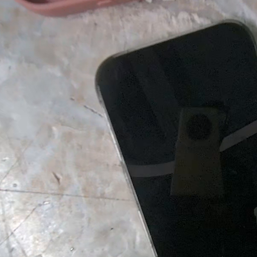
Determine the distance from the phone near [212, 196] to point [246, 126]. [meters]
Answer: That's roughly 0.033 m.
Determine the distance from point [119, 40] to point [140, 58]. [meters]
Answer: That's roughly 0.015 m.
Determine the distance from point [136, 190] to point [136, 86]. [meters]
Answer: That's roughly 0.042 m.
Determine the distance from point [243, 171] to point [103, 45]. [meters]
Answer: That's roughly 0.081 m.
